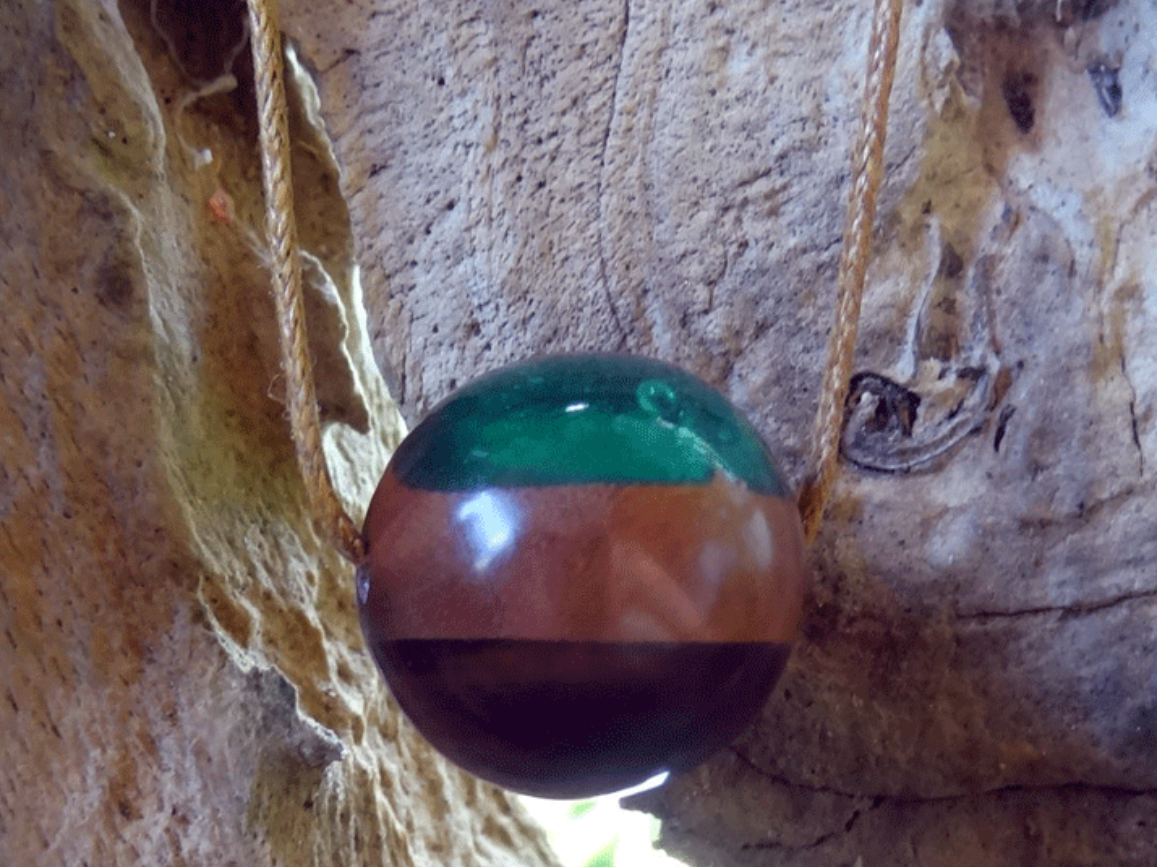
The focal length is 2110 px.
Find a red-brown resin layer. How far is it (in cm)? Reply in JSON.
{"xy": [584, 564], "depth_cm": 10.2}
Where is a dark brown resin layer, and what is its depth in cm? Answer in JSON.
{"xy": [577, 707], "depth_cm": 10.4}
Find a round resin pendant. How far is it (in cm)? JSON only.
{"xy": [580, 576], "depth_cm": 10.2}
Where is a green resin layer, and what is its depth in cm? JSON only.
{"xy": [584, 430], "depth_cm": 10.5}
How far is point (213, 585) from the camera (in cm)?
13.4
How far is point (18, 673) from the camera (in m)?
0.129
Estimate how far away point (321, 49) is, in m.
0.139
